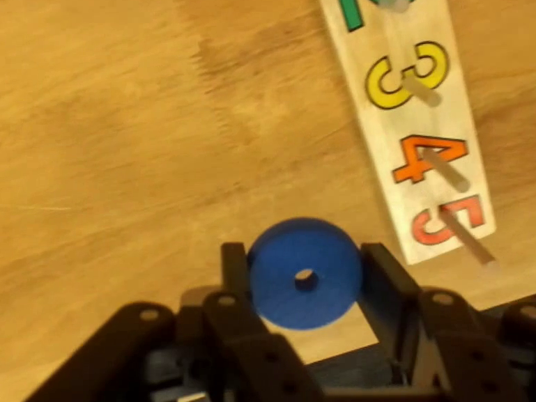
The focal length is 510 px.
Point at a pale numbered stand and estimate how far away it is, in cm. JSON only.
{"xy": [416, 125], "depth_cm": 25.9}
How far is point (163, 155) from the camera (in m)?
0.27
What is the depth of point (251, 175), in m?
0.28
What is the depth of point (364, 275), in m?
0.16
